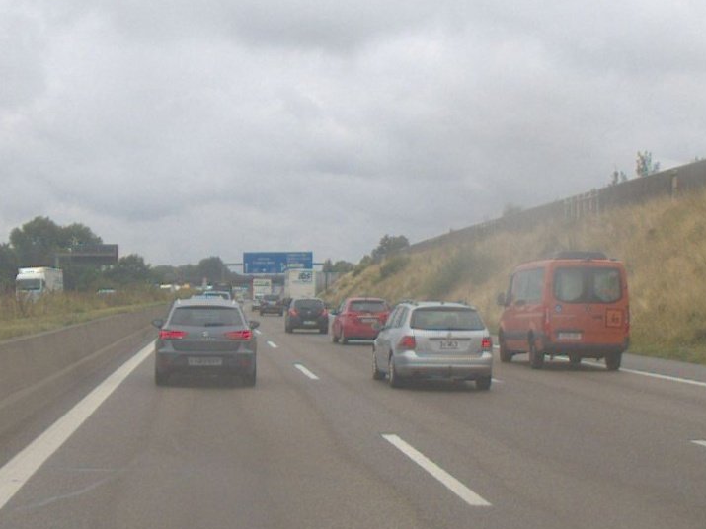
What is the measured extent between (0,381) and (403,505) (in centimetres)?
682

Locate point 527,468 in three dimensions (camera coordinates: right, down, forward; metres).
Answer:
(1.59, 1.78, 14.72)

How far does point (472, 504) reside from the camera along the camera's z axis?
39.6 ft

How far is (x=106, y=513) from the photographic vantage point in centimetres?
1110

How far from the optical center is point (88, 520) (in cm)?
1084

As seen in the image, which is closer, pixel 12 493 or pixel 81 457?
pixel 12 493

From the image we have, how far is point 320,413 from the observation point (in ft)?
69.6

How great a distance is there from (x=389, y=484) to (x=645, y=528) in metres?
2.80

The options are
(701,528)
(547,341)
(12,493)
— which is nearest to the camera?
(701,528)

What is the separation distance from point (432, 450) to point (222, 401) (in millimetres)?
7357

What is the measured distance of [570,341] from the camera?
112ft

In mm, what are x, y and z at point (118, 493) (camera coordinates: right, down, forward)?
(-1821, 1701, 12264)

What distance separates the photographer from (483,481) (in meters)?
13.8

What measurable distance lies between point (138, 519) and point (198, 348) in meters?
14.3

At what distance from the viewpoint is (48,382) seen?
875 inches

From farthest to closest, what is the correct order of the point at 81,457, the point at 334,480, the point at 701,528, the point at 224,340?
the point at 224,340
the point at 81,457
the point at 334,480
the point at 701,528

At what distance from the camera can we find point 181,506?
11635mm

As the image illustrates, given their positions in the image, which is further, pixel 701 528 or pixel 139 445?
pixel 139 445

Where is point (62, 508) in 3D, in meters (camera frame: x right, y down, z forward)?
(-2.10, 1.68, 11.37)

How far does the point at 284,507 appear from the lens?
1177cm

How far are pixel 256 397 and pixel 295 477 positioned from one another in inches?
436

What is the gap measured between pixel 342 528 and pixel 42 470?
4.08 m

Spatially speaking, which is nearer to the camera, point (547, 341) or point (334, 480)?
point (334, 480)
